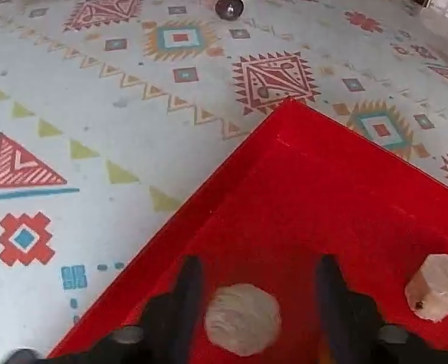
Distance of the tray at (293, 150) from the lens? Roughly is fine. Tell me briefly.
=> The camera is 0.22 m from the tray at (293, 150).
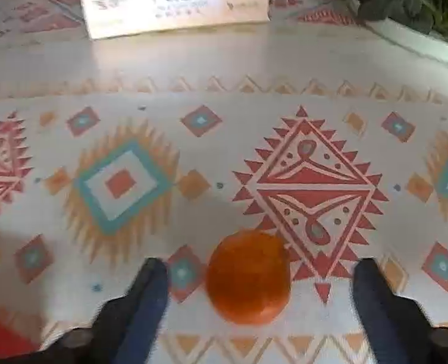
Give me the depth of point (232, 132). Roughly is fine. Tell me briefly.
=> 0.20 m.
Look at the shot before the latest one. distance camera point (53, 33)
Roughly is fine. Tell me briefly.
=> It's about 0.28 m away.
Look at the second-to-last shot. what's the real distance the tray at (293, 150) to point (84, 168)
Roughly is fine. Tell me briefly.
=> Best guess: 0.13 m.
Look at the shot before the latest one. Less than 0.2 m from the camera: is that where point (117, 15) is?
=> nope
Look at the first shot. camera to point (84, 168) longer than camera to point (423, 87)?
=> nope
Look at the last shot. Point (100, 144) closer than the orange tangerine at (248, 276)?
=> nope
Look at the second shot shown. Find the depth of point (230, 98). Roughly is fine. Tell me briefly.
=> It's about 0.21 m away.
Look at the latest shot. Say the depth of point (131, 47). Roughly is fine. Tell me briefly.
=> It's 0.25 m away.
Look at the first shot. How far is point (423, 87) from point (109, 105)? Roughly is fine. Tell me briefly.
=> Best guess: 0.30 m.
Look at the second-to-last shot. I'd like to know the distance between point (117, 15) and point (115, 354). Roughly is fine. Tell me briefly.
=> About 0.32 m, straight-line.
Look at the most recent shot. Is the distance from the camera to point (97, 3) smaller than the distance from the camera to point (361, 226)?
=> nope
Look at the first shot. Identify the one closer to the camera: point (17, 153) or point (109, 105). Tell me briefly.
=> Point (17, 153) is in front.
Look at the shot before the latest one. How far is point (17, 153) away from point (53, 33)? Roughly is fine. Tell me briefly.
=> That's roughly 0.14 m.
